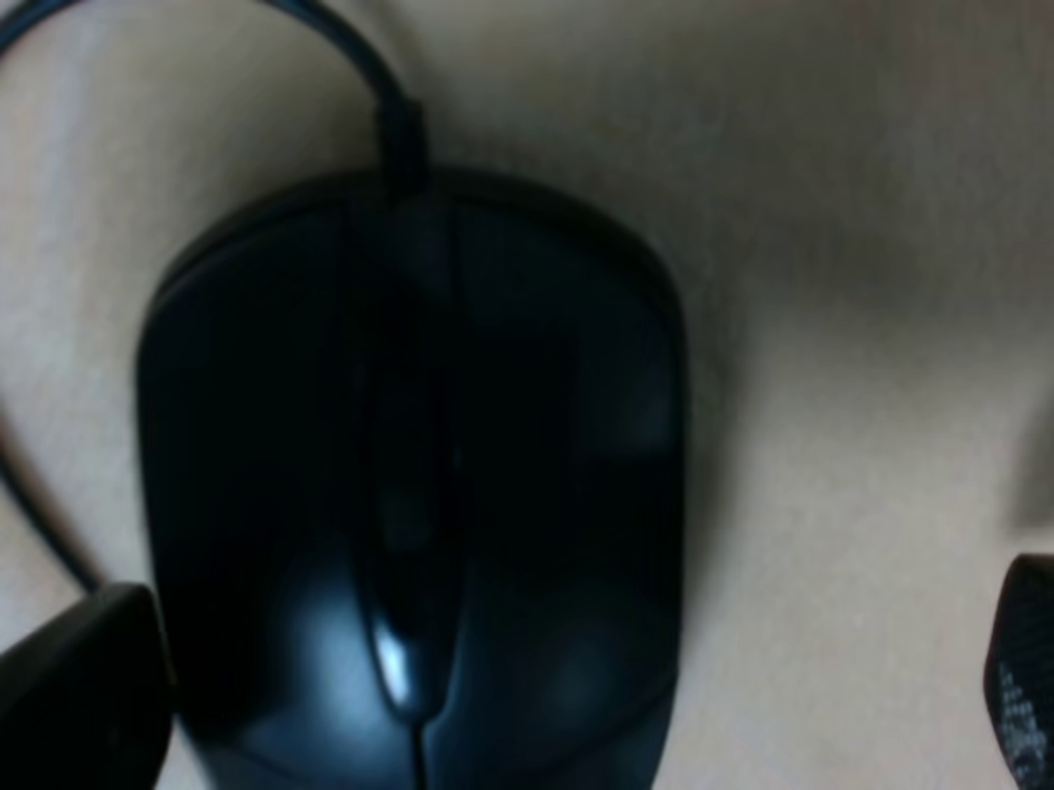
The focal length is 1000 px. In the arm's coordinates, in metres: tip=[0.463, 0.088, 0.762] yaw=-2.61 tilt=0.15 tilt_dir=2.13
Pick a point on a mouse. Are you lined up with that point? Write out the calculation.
Mouse: at (414, 476)
Where the gripper would land: (562, 644)
Error right in the picture ≈ -0.016 m
Error up in the picture ≈ 0.028 m
Picture right, in the arm's axes = (cos(yaw), sin(yaw)) = (cos(-2.61), sin(-2.61)) = (-0.862, -0.507)
Picture up, in the arm's axes = (-sin(yaw), cos(yaw)) = (0.507, -0.862)
Move = error right × picture right + error up × picture up = -0.016 × (-0.862, -0.507) + 0.028 × (0.507, -0.862) = (0.028, -0.016) m
New position = tip + move = (0.463, 0.088) + (0.028, -0.016) = (0.491, 0.072) m
Length of the move = √(0.028² + (-0.016)²) = 0.032 m
Lined up (within 0.02 m)? 0.032 ≥ 0.02, so no
